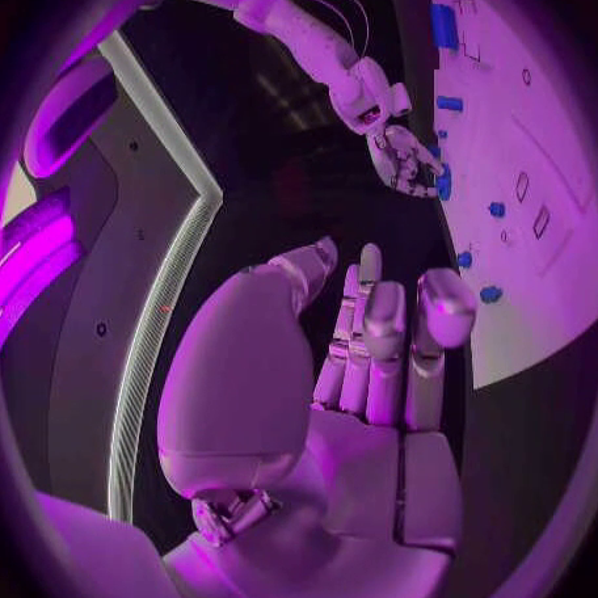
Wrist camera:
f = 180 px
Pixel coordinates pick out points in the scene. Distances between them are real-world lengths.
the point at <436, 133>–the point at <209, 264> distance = 130 centimeters.
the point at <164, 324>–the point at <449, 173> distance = 162 centimeters.
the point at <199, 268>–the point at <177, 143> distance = 89 centimeters.
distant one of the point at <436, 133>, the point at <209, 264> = The point at <209, 264>.
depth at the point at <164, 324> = 114 centimeters.
